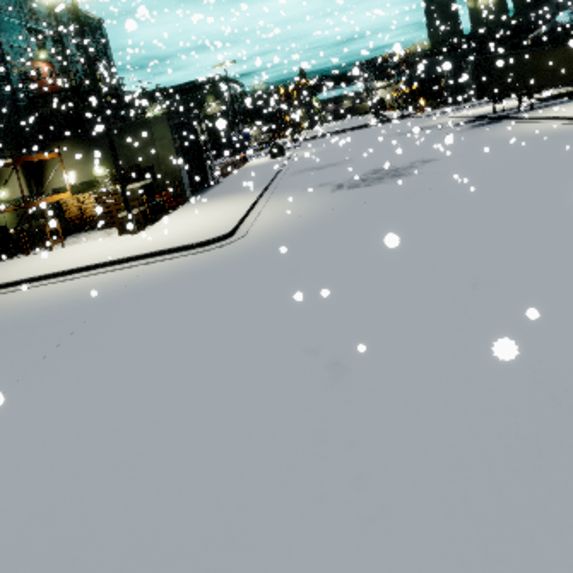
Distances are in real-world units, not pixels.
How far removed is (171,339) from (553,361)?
5.86 meters

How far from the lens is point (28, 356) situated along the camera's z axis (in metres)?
10.5

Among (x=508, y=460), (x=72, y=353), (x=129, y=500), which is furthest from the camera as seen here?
(x=72, y=353)

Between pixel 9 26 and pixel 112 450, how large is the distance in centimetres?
3075

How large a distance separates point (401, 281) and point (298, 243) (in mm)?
5055

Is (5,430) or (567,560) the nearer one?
(567,560)

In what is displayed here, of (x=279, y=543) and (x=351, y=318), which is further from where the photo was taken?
(x=351, y=318)

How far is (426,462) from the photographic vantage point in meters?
5.22

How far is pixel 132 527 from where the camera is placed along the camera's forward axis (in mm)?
5227

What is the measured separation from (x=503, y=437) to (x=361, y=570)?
1.87 metres

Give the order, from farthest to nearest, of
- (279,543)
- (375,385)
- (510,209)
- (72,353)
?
(510,209), (72,353), (375,385), (279,543)

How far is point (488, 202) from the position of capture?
46.6 ft

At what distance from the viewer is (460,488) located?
4.84m

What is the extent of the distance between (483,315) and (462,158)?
677 inches

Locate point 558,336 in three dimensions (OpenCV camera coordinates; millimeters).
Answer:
(3147, 499, 6836)

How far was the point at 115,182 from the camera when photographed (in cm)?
2908

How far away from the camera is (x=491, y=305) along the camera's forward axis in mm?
8082

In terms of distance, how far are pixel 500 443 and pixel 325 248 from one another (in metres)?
8.48

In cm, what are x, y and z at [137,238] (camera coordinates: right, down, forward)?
(-562, -189, 2020)

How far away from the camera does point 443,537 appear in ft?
14.5

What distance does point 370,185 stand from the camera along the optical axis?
2165 centimetres

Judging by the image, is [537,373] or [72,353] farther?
[72,353]

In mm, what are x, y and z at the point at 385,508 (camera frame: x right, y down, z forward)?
(759, 1688, 4796)
